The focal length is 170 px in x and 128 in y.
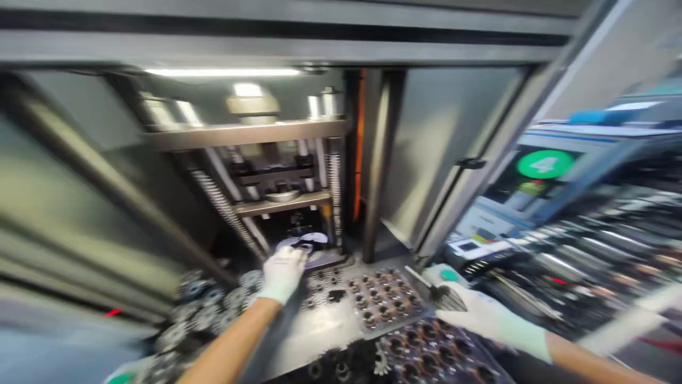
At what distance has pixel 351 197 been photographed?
1.787 ft

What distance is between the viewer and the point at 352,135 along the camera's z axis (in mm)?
407

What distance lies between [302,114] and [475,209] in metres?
1.191

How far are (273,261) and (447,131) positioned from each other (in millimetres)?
543

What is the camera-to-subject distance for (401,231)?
646 mm

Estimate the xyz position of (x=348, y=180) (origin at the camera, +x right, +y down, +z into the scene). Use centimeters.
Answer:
(3.5, -4.4, 49.5)

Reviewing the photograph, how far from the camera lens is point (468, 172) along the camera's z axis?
283 mm

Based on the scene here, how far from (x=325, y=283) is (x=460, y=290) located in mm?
339

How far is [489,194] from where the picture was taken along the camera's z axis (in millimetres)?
910

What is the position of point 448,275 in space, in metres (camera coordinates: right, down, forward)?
(0.293, 0.291, 0.436)

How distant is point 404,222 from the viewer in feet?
2.027

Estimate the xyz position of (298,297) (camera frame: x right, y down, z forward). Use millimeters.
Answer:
(-121, 448, 532)

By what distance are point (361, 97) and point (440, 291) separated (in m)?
0.563

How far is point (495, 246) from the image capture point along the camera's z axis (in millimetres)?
540

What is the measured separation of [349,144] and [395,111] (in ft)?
0.586

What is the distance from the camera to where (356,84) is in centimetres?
33.6

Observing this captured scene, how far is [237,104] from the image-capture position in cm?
23.7

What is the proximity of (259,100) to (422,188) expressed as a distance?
46.3cm
